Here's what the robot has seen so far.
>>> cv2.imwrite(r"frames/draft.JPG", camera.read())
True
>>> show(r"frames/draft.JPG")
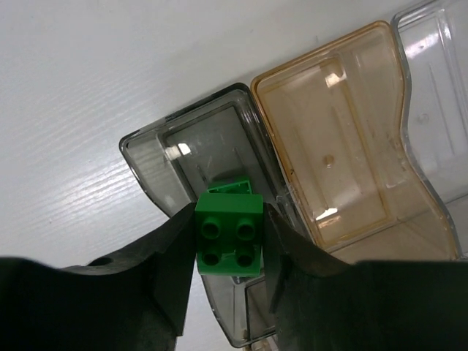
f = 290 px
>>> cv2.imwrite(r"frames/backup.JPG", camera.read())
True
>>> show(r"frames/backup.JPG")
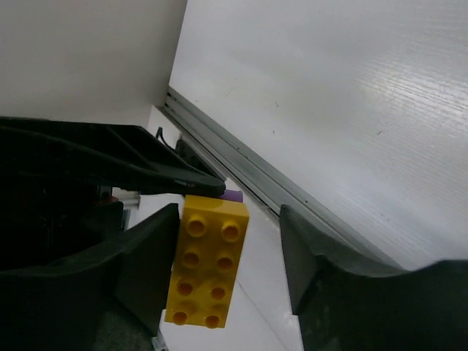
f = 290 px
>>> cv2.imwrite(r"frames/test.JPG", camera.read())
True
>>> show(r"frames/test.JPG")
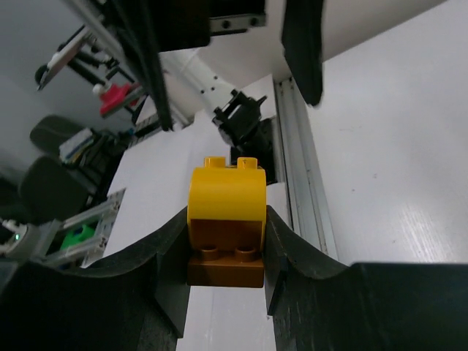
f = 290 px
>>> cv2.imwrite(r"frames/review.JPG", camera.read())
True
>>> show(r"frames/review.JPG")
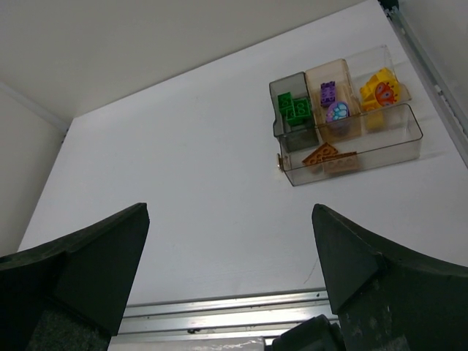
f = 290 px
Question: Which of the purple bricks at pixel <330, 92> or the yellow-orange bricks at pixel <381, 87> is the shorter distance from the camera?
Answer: yellow-orange bricks

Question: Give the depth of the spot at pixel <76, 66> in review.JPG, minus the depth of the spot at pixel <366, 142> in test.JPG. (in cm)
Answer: 41.4

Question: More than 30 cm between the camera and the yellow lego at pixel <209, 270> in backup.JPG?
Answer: Nope

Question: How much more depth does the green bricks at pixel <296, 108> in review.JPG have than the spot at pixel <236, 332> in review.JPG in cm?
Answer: 13.3

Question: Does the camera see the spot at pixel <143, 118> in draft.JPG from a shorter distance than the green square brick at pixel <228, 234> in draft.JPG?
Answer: Nope

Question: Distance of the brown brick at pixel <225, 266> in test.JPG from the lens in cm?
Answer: 11.6

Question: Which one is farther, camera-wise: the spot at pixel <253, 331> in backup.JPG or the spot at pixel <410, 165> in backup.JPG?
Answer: spot at pixel <253, 331> in backup.JPG

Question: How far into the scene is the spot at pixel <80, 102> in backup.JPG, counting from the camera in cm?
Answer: 68.9

